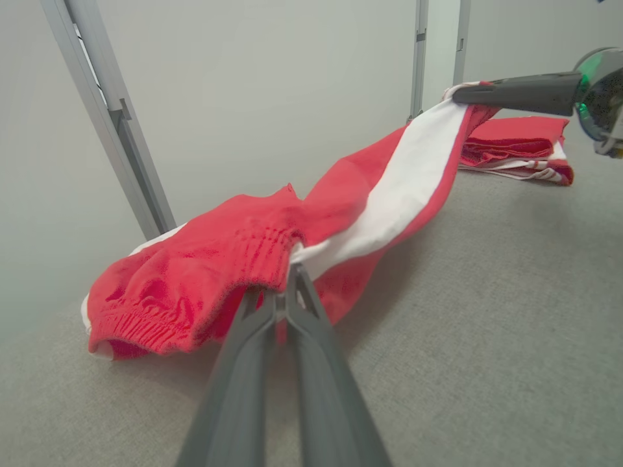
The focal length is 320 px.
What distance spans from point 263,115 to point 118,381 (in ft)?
2.104

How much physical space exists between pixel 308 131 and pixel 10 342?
741 mm

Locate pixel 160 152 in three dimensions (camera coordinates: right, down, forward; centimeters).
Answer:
(-28.1, -15.0, 57.4)

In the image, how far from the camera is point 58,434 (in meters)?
0.165

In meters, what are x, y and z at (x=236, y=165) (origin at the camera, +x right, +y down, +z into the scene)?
(-0.169, -0.152, 0.705)

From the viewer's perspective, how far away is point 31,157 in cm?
42.6

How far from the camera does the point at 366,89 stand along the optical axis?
0.972 m

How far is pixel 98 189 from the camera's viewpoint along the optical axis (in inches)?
19.90

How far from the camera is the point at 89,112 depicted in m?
0.471

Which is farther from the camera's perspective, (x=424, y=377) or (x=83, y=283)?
(x=83, y=283)

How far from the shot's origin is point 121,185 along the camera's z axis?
534mm

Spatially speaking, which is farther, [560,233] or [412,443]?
[560,233]

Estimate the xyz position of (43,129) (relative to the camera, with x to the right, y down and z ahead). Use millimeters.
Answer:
(-391, -153, 429)

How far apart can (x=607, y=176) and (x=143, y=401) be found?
54.4 cm

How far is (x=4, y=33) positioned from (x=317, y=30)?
2.002 feet

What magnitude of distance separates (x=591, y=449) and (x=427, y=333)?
0.093 meters

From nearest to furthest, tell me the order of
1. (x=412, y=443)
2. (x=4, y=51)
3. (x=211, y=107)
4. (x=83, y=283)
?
1. (x=412, y=443)
2. (x=4, y=51)
3. (x=83, y=283)
4. (x=211, y=107)

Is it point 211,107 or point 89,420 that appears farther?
point 211,107

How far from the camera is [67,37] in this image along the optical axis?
426mm

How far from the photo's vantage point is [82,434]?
163mm

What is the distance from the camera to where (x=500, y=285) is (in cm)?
24.7

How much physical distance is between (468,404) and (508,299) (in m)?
0.095

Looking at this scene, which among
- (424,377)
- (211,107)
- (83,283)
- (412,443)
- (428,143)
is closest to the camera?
(412,443)
